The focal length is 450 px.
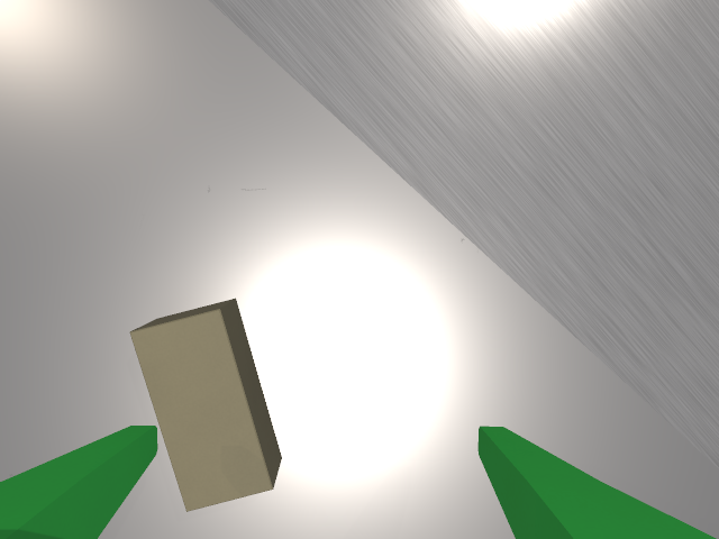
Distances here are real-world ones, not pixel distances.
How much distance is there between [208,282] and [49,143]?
0.07 meters

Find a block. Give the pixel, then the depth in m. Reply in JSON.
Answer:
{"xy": [209, 403], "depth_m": 0.152}

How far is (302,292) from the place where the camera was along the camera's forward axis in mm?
172

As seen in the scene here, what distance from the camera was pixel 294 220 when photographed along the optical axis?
169 mm

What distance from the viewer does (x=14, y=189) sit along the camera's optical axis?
0.17 metres

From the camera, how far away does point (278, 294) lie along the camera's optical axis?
0.17 metres

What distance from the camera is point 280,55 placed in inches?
6.48

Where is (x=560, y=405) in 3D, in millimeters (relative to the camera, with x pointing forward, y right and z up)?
(179, 80, -54)

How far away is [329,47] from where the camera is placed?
0.540ft

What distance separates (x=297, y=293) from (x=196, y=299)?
0.04 meters

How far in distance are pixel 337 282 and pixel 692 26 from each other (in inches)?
6.40

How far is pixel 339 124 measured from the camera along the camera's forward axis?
0.17 metres

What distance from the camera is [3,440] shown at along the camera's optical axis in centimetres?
17.4

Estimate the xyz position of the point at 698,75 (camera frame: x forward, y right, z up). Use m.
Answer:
(0.169, 0.127, 0.073)

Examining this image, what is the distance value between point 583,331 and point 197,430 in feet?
0.49
